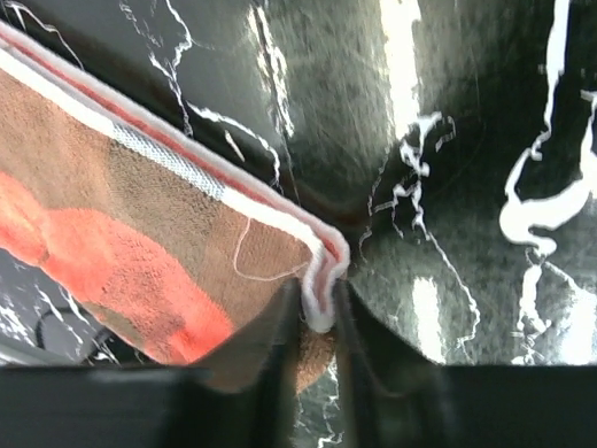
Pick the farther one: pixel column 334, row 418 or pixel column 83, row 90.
Pixel column 334, row 418

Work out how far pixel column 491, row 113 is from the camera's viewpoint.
Approximately 0.111 m

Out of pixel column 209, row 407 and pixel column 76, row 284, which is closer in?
Pixel column 209, row 407

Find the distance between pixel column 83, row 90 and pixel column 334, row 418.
Approximately 0.190 m

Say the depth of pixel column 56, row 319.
Approximately 0.350 m

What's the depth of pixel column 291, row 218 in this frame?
Approximately 0.152 m

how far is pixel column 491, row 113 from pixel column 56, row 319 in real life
Approximately 0.349 m

